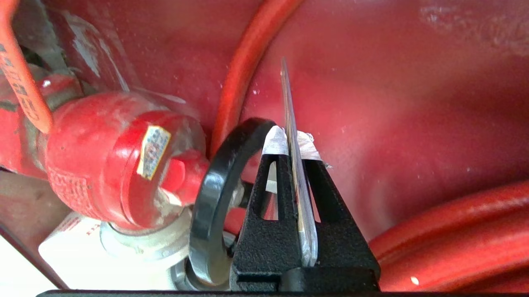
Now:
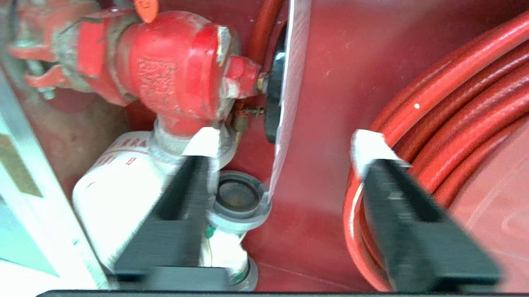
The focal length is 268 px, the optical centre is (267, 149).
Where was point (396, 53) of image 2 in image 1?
[412, 147]
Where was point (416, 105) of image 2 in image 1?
[414, 280]
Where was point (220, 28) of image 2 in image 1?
[150, 128]
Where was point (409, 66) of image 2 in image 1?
[431, 166]
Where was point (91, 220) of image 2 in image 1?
[62, 275]
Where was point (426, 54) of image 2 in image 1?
[457, 156]
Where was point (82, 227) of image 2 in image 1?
[55, 280]
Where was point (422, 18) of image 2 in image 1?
[453, 111]
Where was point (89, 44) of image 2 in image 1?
[4, 135]
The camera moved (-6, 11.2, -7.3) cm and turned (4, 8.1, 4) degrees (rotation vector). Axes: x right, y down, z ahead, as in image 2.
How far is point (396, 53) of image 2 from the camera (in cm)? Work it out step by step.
Match in image 1: (412, 147)
Lens distortion: small
Corrected for the turn = (412, 147) rotated by (-4, -8.1, -4) degrees = (366, 157)
Shift in y = 157 − 53 = 104 px
Pixels from centre = 157 − 149 = 8 px
Depth = (focal length × move down − pixels from centre × move ahead) ÷ shift = (268 × 11.2 − 8 × (-7.3)) ÷ 104 = (3001.6 − (-58.4)) ÷ 104 = 3060 ÷ 104 = 29.4 cm
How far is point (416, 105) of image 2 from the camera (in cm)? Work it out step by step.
Match in image 1: (414, 280)
Lens distortion: small
Corrected for the turn = (414, 280) rotated by (-4, -8.1, -4) degrees = (381, 285)
Shift in y = 285 − 105 = 180 px
Pixels from centre = 285 − 149 = 136 px
Depth = (focal length × move down − pixels from centre × move ahead) ÷ shift = (268 × 11.2 − 136 × (-7.3)) ÷ 180 = (3001.6 − (-992.8)) ÷ 180 = 3994.4 ÷ 180 = 22.2 cm
